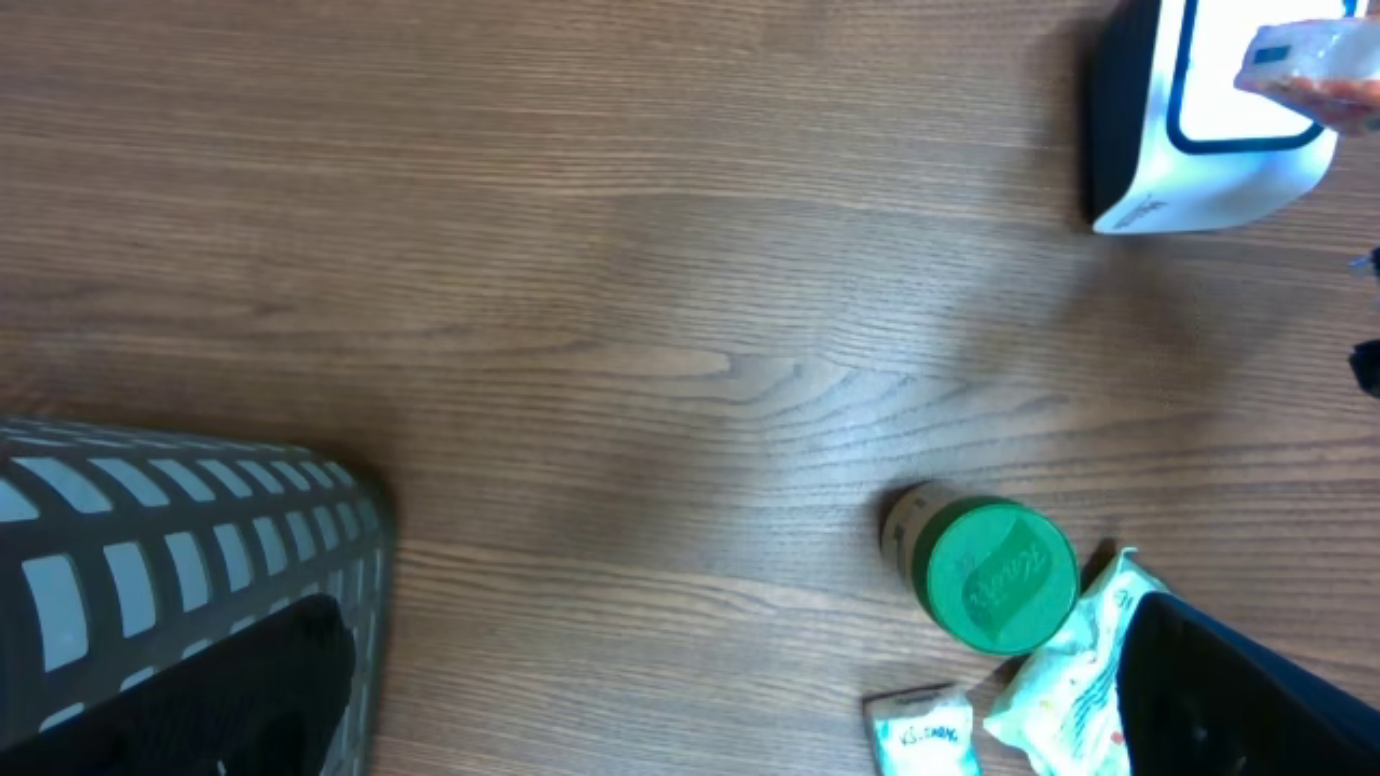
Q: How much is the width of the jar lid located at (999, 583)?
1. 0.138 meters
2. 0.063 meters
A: 2. 0.063 meters
